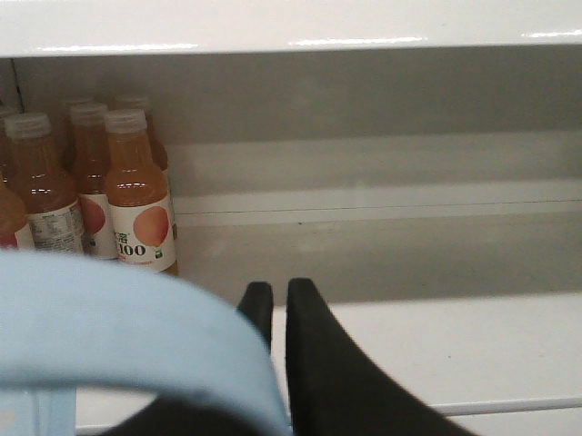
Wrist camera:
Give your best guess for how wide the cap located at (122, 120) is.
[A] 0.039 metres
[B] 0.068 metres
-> A
